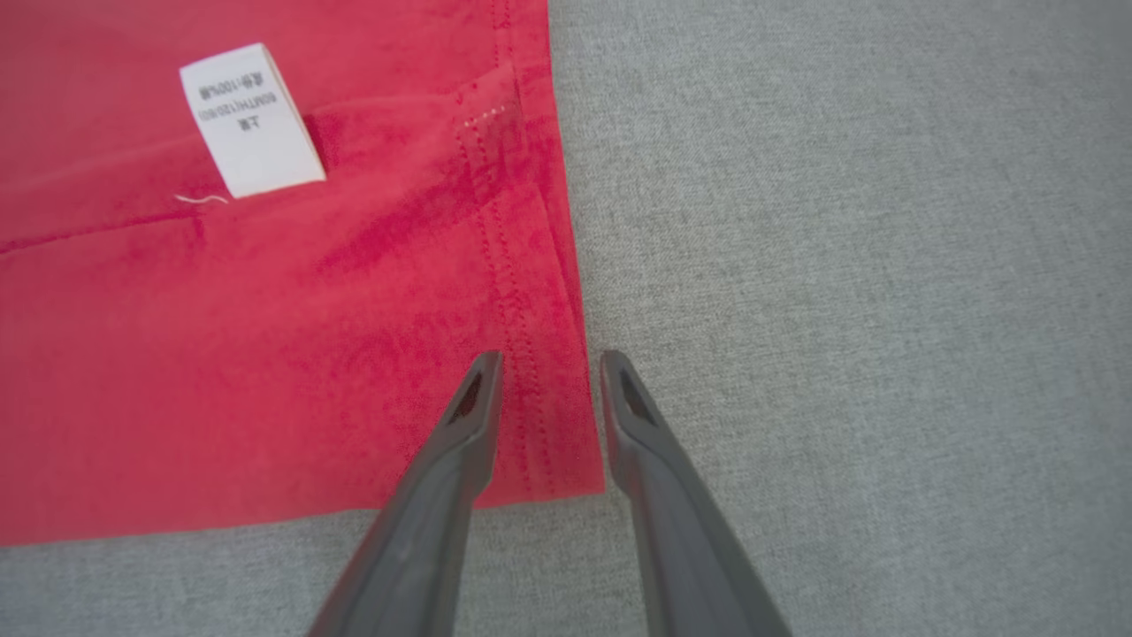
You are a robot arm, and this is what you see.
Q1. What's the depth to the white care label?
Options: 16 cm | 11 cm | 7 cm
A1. 11 cm

